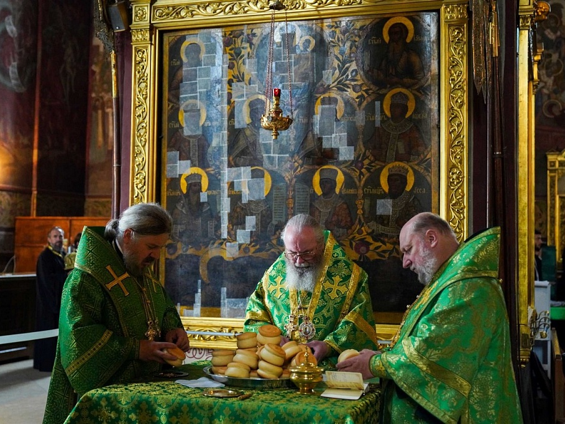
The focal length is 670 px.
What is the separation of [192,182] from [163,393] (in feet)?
8.80

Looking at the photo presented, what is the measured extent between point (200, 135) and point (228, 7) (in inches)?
38.9

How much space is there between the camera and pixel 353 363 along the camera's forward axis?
2763 millimetres

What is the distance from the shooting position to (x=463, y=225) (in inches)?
177

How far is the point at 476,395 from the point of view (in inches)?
104

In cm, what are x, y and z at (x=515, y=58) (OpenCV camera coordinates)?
(156, -103, 452)

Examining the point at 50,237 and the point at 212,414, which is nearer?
the point at 212,414

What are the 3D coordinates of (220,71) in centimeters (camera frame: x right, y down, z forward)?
(-47, -107, 512)

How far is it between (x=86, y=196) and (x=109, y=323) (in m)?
11.8

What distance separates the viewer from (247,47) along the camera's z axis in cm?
508

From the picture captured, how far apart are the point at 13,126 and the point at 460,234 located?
1043cm

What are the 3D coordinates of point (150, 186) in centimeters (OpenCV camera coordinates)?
(-101, -20, 518)

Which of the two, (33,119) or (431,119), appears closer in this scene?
(431,119)

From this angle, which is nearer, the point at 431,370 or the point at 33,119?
the point at 431,370

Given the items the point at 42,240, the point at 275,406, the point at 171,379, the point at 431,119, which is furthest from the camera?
the point at 42,240

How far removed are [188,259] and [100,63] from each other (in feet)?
34.1

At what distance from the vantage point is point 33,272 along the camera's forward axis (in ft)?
40.3

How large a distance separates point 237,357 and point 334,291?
108 cm

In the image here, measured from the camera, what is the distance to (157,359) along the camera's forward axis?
9.72 ft

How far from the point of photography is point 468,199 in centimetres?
451

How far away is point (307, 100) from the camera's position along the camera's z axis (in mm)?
4903

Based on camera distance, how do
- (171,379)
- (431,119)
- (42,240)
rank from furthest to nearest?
(42,240)
(431,119)
(171,379)

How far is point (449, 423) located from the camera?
2.57 metres
